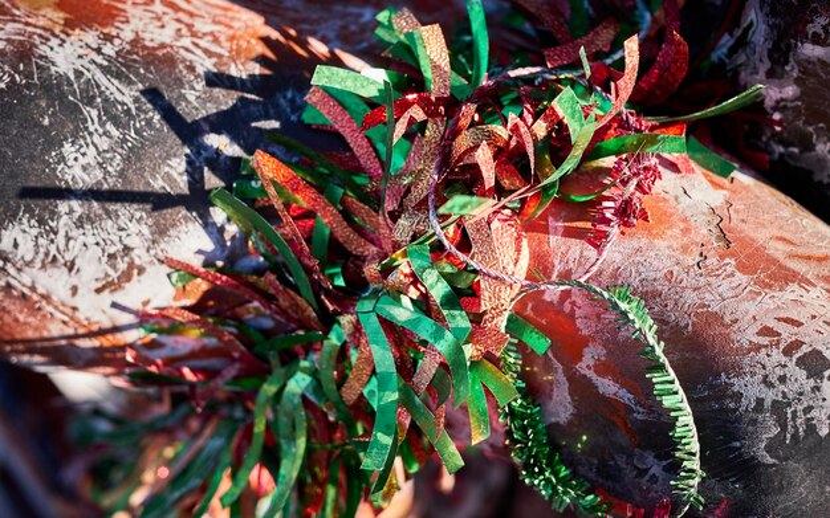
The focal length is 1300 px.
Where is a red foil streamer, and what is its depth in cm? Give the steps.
Pixel: (312, 202)
Edge pixels: (256, 153), (374, 253)
Apparent span = sqrt((374 - 256)^2 + (253 - 153)^2) = 155 px
Actual span ≈ 4.9 cm
Distance = focal length * actual span / apparent span = 1300 * 4.9 / 155 = 41.1 cm
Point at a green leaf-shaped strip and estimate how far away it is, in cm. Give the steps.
Pixel: (383, 387)
Edge pixels: (374, 296), (382, 468)
Apparent span = sqrt((382 - 374)^2 + (468 - 296)^2) = 172 px
Actual span ≈ 5.2 cm
Distance = focal length * actual span / apparent span = 1300 * 5.2 / 172 = 39.3 cm
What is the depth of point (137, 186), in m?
0.418
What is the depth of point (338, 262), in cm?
41.7
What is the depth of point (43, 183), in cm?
41.4
